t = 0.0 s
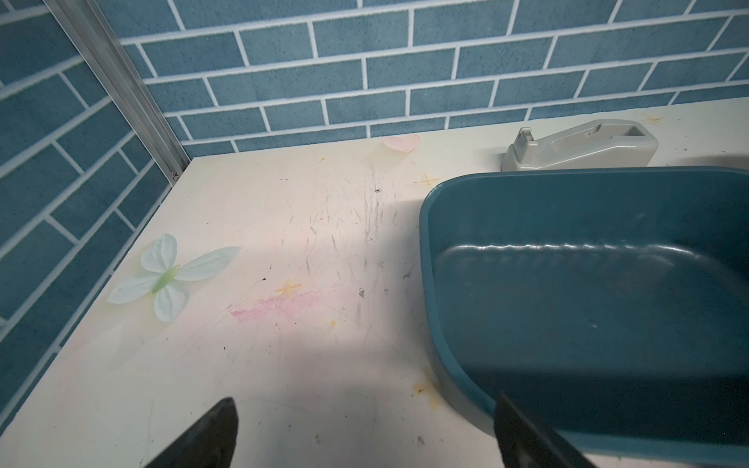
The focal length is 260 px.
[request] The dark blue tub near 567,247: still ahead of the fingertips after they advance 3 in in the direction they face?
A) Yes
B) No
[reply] A
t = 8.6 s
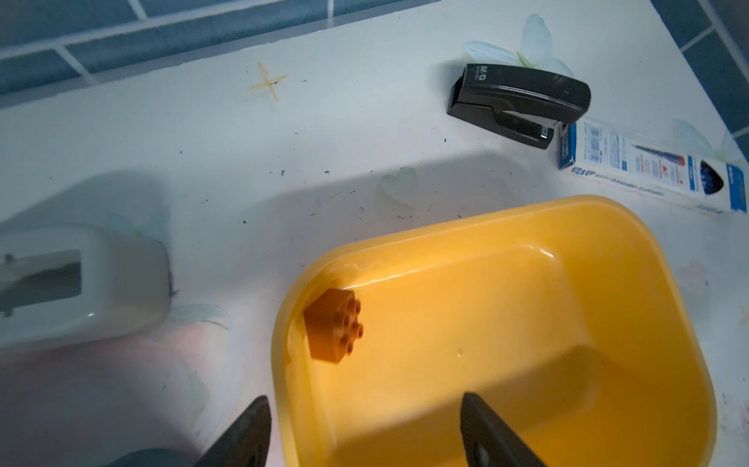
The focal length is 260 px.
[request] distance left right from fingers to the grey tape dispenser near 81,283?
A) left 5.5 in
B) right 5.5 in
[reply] A
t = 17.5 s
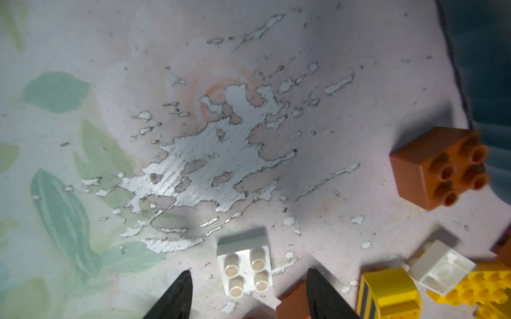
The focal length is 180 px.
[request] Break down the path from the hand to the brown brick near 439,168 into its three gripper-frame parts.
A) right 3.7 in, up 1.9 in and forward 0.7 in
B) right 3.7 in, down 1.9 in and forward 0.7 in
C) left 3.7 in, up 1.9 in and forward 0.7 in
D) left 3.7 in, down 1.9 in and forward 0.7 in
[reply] A
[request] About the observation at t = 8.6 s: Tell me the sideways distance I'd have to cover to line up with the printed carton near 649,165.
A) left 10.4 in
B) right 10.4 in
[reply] B
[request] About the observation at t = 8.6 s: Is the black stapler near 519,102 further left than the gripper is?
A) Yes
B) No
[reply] B
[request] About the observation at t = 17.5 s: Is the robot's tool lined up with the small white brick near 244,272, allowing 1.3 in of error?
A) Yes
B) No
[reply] A
